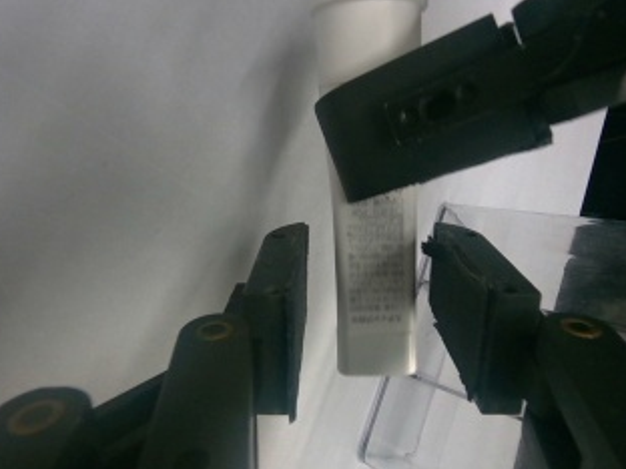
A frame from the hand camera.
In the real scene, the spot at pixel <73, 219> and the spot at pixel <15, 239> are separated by 11 mm, point to point.
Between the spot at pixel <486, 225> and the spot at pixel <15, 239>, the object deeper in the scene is the spot at pixel <486, 225>.
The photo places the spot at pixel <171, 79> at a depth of 102 mm.
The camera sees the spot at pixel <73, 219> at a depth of 92 mm.
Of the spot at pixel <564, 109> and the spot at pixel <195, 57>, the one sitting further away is the spot at pixel <195, 57>.
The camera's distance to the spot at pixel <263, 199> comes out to 128 mm.
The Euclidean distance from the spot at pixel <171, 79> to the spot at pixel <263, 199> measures 41 mm.
